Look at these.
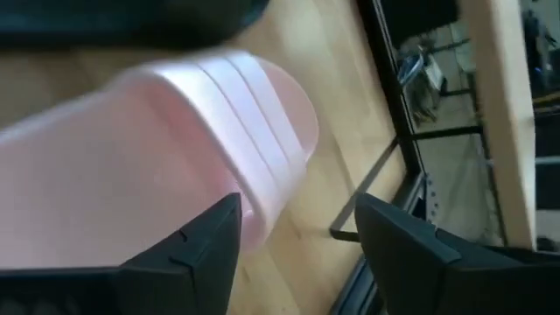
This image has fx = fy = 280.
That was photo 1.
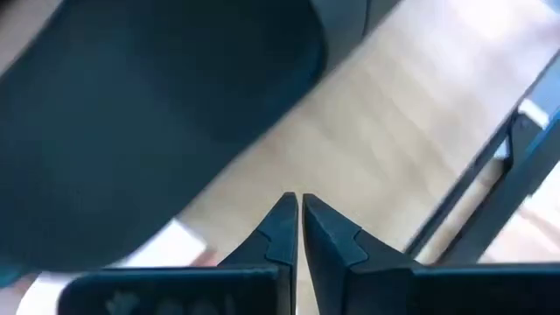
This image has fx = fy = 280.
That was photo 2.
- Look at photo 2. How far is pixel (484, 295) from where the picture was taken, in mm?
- Roughly 36 mm.
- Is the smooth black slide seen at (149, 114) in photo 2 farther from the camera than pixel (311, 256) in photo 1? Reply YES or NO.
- NO.
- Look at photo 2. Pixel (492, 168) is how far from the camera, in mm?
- Roughly 285 mm.
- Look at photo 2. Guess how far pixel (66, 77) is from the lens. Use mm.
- Roughly 184 mm.
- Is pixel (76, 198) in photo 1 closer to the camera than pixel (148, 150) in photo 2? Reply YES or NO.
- YES.
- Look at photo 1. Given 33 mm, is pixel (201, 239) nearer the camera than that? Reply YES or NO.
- NO.
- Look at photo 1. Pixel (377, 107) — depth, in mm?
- Roughly 356 mm.
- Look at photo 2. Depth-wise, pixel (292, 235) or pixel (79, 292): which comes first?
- Pixel (79, 292).
